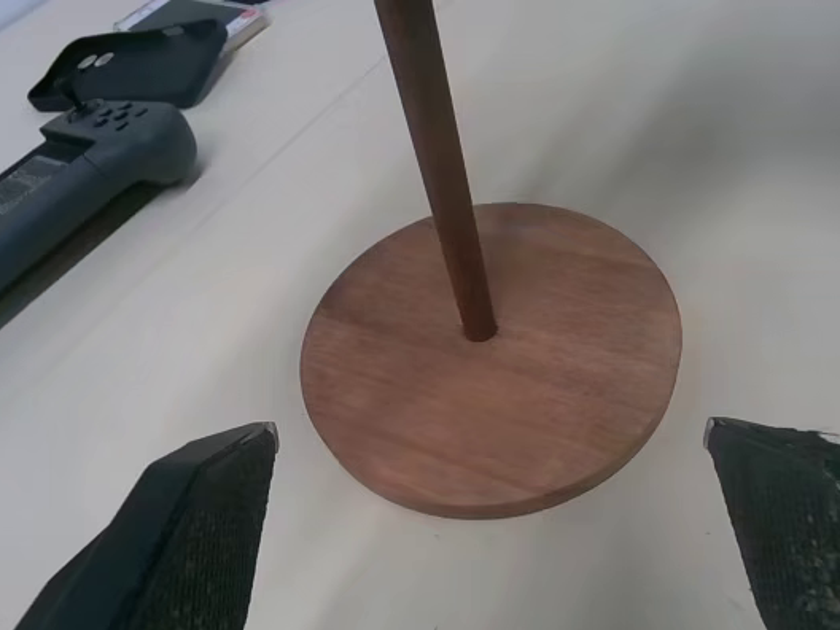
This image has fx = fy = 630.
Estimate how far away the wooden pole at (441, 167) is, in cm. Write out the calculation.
Real size ≈ 1.2 cm
Edges: (420, 173), (463, 162)
Size in the image = sqrt((463 - 420)^2 + (173 - 162)^2) = 44 px
Depth = focal length * real size / size in the image = 630 * 1.2 / 44 = 17.2 cm
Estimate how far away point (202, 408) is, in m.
0.248
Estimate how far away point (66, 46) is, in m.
0.464
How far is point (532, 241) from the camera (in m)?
0.249
